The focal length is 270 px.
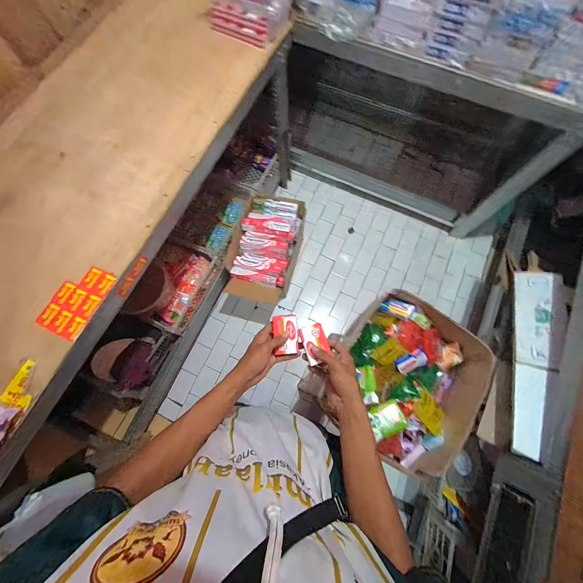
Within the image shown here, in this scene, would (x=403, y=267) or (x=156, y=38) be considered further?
(x=403, y=267)

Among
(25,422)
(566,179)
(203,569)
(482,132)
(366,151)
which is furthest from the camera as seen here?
(366,151)

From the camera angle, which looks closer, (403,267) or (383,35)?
(383,35)

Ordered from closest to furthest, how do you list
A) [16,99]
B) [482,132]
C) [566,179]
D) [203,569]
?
1. [203,569]
2. [16,99]
3. [566,179]
4. [482,132]

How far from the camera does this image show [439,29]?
0.829 meters

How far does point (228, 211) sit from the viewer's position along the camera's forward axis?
1426 millimetres

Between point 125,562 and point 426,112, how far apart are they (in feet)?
6.288

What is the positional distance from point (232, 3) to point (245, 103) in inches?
12.01

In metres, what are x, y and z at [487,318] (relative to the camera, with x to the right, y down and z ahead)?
(0.887, 0.121, 1.215)

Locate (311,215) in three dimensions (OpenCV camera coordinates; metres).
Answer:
(0.121, -0.462, 1.638)

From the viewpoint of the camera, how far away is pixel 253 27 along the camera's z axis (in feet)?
2.883

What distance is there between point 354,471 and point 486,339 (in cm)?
105.2

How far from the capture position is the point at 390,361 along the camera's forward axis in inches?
25.84

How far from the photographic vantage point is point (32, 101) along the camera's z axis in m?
0.816

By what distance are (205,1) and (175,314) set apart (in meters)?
1.216

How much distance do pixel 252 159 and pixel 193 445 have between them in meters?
1.425

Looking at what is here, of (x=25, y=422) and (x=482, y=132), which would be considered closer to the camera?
(x=25, y=422)

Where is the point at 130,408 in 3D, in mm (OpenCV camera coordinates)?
(-776, 565, 1292)

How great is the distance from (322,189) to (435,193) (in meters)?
0.683

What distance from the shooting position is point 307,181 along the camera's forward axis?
162.5 cm

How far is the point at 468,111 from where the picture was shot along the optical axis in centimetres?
135.7

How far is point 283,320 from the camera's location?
1.765 feet

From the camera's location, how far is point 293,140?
165.4 centimetres
